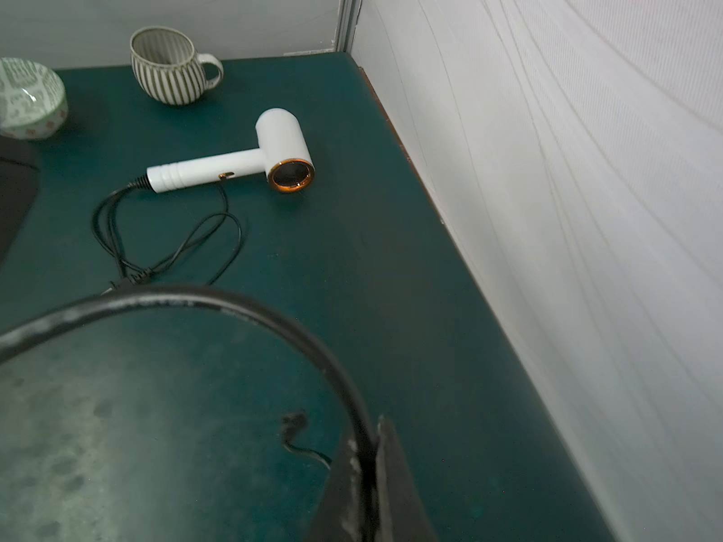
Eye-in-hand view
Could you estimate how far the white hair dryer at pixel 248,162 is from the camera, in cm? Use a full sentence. In camera coordinates, the white hair dryer at pixel 248,162 has a depth of 49.5 centimeters.
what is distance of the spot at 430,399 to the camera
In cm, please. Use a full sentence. The range from the camera to the spot at 430,399 is 46.3 centimeters.
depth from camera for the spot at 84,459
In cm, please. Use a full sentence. The spot at 84,459 sits 33.4 centimeters from the camera.
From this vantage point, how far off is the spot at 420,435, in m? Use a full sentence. The spot at 420,435 lies at roughly 0.438 meters from the camera.
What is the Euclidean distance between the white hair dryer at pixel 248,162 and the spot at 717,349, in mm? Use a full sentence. The real-world distance between the white hair dryer at pixel 248,162 and the spot at 717,349 is approximately 627 millimeters.
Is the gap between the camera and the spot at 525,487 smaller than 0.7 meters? Yep
